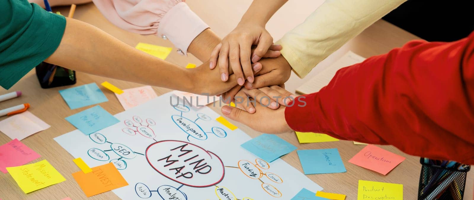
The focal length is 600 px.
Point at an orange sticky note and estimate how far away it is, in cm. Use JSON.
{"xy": [100, 179], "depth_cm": 94.5}
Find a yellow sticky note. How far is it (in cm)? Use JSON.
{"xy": [35, 176], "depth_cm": 94.3}
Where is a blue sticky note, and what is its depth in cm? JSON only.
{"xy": [268, 147], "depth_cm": 103.9}
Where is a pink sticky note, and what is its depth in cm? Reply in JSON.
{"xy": [376, 159], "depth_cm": 103.0}
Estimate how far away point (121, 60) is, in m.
1.01
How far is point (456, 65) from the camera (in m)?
0.73
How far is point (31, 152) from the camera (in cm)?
98.8
